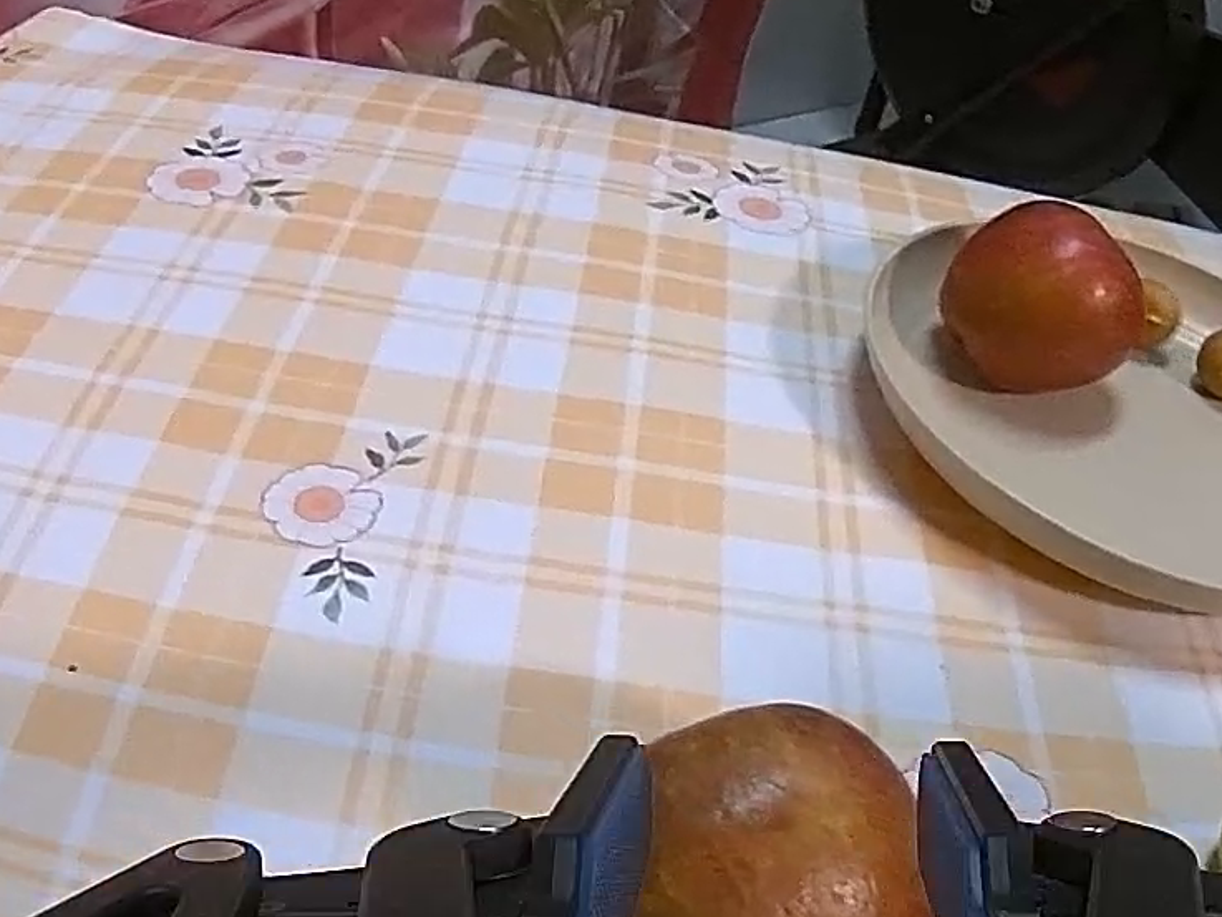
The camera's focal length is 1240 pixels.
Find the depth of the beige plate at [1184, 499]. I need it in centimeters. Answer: Around 38.2 cm.
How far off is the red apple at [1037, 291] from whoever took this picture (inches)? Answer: Around 14.5 in.
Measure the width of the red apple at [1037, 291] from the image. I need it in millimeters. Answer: Around 60 mm.
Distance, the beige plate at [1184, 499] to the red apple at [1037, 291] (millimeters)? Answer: Around 83 mm.
